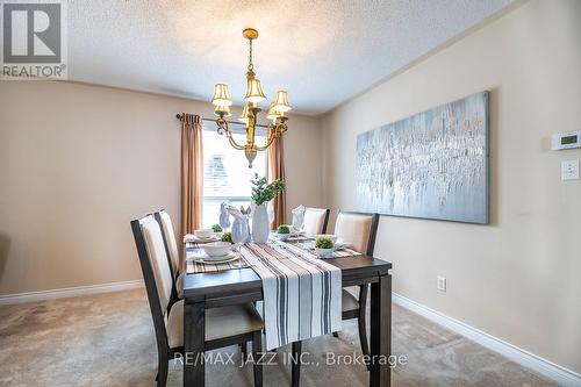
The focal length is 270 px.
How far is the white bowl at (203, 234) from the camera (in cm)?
225.6
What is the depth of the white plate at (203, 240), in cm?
214.9
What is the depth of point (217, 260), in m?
1.553
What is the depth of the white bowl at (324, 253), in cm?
159.2
